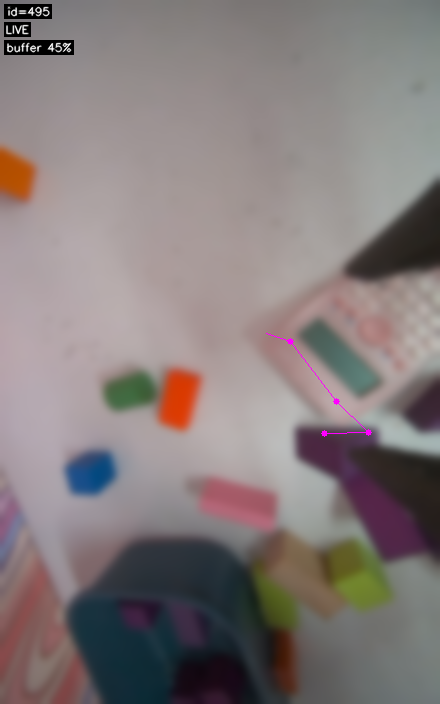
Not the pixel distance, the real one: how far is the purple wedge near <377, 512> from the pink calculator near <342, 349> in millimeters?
125
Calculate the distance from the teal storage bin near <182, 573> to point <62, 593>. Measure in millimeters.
246
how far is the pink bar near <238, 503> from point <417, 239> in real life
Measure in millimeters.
213
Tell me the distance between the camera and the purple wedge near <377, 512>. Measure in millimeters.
185
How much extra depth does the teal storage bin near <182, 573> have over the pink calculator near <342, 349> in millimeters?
38
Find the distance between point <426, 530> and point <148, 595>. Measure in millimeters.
205
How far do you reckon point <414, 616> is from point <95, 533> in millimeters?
312
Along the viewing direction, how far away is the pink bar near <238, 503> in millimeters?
210
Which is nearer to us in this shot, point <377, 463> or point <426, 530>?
point <377, 463>
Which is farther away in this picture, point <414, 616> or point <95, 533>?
point <95, 533>
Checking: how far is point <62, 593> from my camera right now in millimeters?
335
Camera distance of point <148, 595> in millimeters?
198
